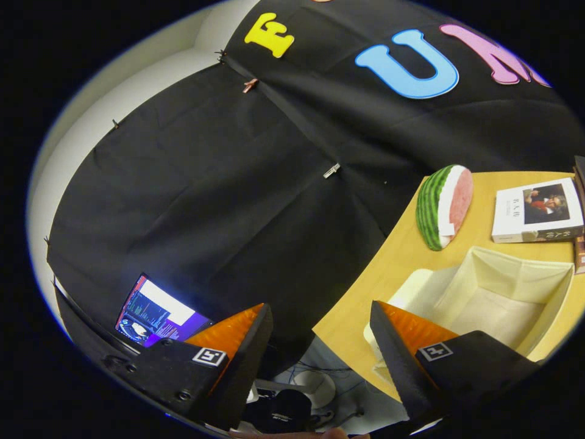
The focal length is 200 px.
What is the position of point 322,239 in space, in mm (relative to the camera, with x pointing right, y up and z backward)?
(152, -119, -1007)

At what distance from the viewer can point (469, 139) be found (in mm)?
440

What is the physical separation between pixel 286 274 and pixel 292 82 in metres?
1.105

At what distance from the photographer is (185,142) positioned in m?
0.825

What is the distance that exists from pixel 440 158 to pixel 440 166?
0.045 metres

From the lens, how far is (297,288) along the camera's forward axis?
93.5cm

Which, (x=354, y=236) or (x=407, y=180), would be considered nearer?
(x=407, y=180)

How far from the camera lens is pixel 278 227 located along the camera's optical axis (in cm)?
93.5

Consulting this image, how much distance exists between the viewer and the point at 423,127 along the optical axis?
559mm

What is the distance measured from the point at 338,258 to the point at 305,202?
388 millimetres

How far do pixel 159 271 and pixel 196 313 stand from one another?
277 mm

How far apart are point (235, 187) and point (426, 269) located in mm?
823

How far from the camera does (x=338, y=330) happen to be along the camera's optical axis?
469 millimetres

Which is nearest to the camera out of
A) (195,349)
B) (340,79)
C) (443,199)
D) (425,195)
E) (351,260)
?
(195,349)

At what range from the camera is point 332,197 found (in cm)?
104.7

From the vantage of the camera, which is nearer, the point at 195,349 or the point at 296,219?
the point at 195,349

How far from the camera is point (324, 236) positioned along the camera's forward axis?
39.82 inches

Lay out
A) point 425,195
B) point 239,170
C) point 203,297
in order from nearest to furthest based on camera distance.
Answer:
1. point 425,195
2. point 203,297
3. point 239,170

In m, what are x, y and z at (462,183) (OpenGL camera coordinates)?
(0.451, 0.122, -0.389)

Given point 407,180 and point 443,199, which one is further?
point 407,180

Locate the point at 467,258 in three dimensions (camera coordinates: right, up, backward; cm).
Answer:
(26.1, -6.7, -21.2)

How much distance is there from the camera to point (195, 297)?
29.82 inches

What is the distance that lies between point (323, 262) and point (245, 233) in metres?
0.425
